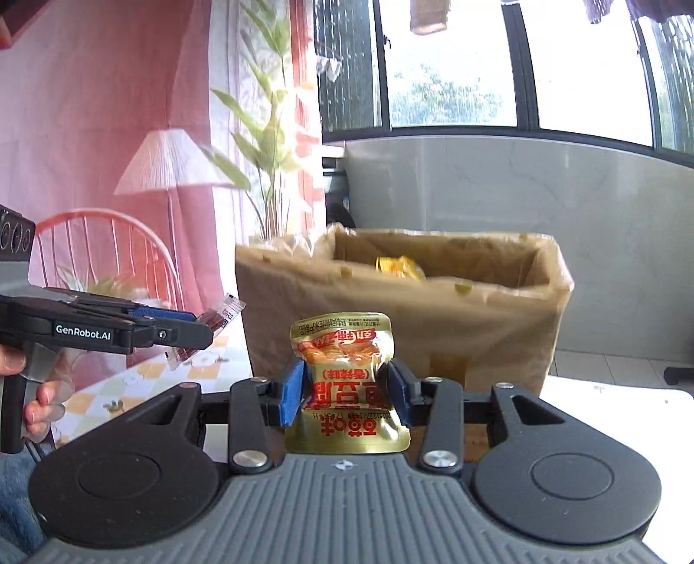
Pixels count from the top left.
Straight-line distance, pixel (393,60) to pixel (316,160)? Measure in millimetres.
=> 1034 mm
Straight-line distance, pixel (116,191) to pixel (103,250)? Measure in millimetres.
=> 107 mm
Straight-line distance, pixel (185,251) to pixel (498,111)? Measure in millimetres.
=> 1487 mm
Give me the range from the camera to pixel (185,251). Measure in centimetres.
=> 60.7 cm
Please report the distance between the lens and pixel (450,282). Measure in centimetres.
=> 19.4 cm
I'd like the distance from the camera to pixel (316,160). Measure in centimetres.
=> 88.8 cm
